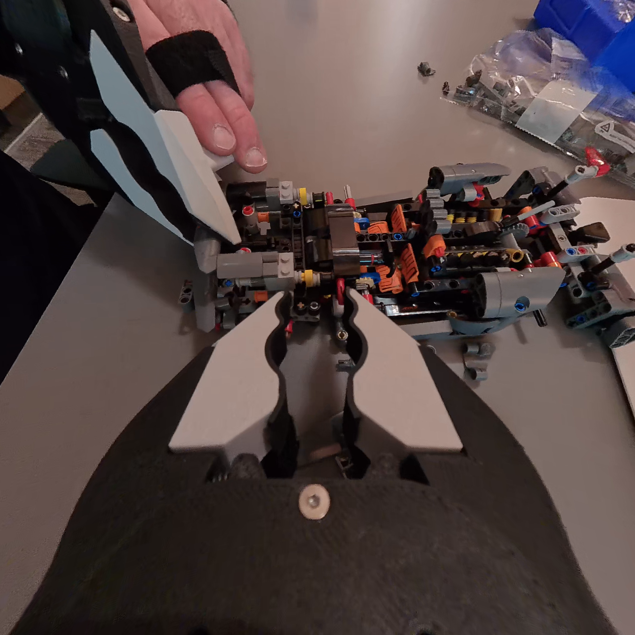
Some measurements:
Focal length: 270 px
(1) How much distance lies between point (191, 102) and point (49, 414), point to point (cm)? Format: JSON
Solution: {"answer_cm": 19.2}
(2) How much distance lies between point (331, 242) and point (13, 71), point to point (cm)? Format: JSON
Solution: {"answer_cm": 20.7}
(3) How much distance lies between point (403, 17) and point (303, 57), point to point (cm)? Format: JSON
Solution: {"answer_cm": 17.8}
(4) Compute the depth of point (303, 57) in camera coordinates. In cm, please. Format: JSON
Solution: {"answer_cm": 32.7}
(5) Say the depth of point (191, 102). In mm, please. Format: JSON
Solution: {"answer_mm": 134}
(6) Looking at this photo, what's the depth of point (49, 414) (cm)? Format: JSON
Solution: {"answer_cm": 15.8}
